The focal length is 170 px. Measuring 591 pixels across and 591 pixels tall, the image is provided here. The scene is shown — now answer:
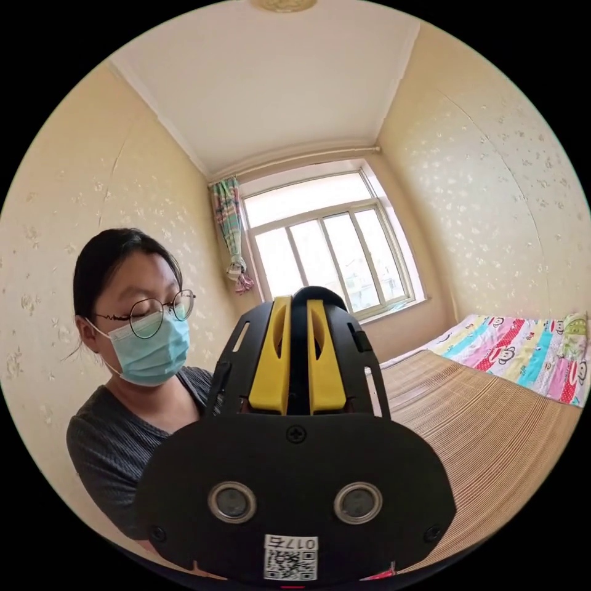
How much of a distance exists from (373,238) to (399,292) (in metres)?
0.79

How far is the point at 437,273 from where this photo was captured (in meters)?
1.68

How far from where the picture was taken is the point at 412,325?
170.7 centimetres

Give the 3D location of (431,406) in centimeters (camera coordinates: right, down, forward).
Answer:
(72.5, 55.1, 64.5)

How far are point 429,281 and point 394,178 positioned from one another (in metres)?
1.52

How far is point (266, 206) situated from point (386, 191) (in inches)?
66.42

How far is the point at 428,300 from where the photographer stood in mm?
1682

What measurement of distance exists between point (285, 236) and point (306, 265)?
1.619 feet

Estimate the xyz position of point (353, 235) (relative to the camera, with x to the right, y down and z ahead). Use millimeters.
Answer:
(761, -882, 2117)

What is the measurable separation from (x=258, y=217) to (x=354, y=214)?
1324 millimetres

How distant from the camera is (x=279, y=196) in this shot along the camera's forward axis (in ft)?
7.33

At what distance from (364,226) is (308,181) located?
3.524 ft

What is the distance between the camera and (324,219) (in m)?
2.16

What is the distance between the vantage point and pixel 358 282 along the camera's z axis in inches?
81.88

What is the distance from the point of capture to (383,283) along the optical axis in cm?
203.1

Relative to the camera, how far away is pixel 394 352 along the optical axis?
172.8 cm

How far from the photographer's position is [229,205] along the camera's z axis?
1913mm

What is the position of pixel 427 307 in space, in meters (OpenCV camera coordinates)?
(1.550, 0.062, 1.681)
